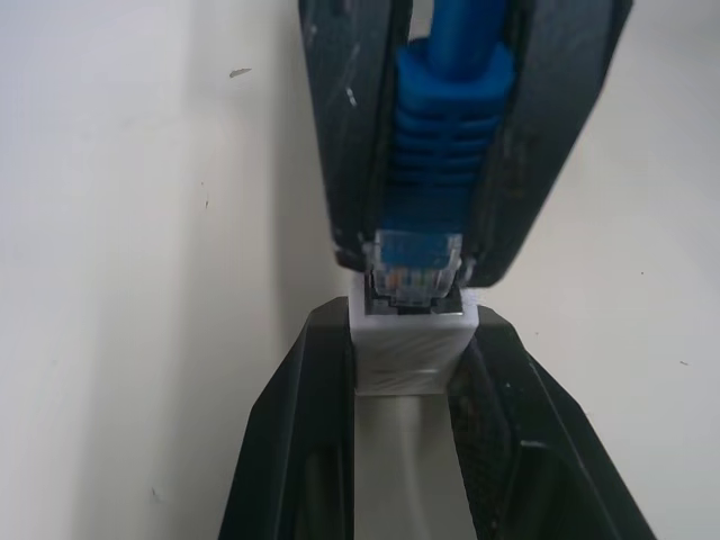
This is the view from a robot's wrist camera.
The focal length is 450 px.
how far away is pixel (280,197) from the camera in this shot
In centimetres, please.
11.9

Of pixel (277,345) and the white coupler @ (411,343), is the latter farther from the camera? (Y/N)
N

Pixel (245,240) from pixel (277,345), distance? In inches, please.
1.2

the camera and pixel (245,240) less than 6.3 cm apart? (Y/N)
N

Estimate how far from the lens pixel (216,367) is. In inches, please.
3.8

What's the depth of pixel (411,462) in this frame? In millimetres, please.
89

